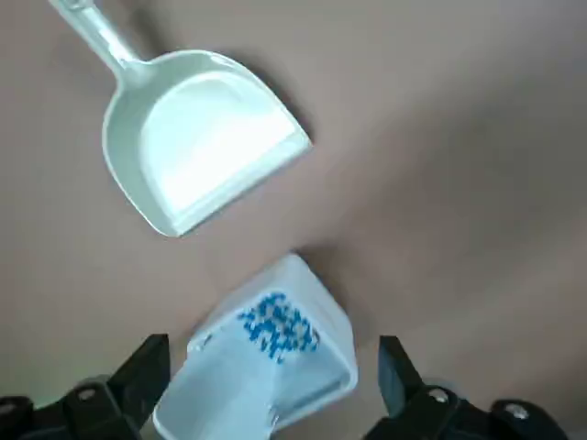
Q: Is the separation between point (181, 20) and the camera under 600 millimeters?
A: Yes.
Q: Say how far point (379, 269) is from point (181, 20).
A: 390 millimeters.
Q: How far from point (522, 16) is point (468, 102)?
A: 97 millimeters.
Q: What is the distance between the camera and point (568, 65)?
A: 383 millimeters.
